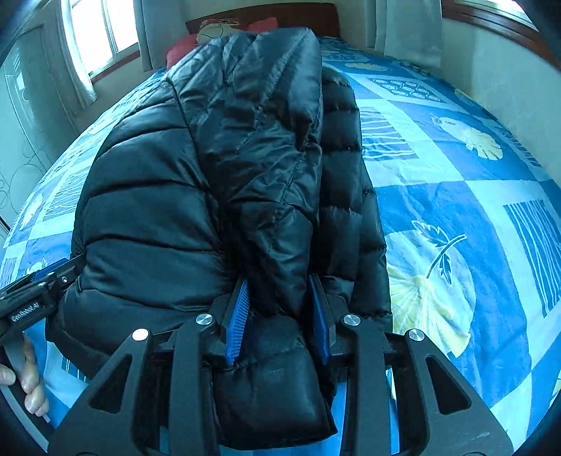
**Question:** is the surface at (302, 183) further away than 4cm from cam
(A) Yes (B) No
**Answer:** (A)

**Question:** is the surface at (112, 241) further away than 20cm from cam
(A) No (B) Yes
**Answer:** (A)

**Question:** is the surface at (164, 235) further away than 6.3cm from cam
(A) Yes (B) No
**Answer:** (A)

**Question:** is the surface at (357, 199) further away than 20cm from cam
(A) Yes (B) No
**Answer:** (B)

